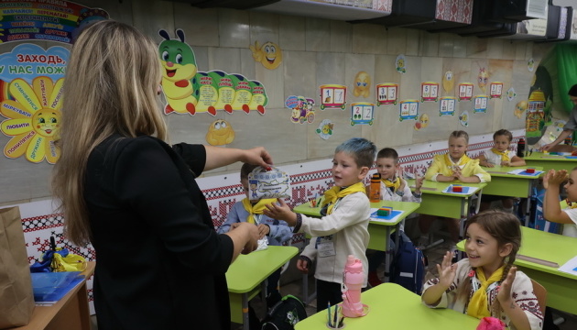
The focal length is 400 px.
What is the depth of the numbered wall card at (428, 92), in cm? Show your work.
Opposite edges: (430, 81), (430, 101)
True size ≈ 25.6 cm
Apparent size = 101 - 81 = 20 px
Distance = focal length * true size / apparent size = 400 * 25.6 / 20 = 512.0 cm
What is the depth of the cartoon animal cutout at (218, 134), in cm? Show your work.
Opposite edges: (206, 133), (235, 133)
True size ≈ 24.1 cm
Apparent size = 235 - 206 = 29 px
Distance = focal length * true size / apparent size = 400 * 24.1 / 29 = 332.4 cm
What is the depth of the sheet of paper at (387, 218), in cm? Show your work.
Opposite edges: (370, 214), (401, 214)
True size ≈ 25.2 cm
Apparent size = 401 - 370 = 31 px
Distance = focal length * true size / apparent size = 400 * 25.2 / 31 = 325.2 cm
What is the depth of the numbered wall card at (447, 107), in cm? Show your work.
Opposite edges: (447, 96), (447, 115)
True size ≈ 26.2 cm
Apparent size = 115 - 96 = 19 px
Distance = focal length * true size / apparent size = 400 * 26.2 / 19 = 551.6 cm
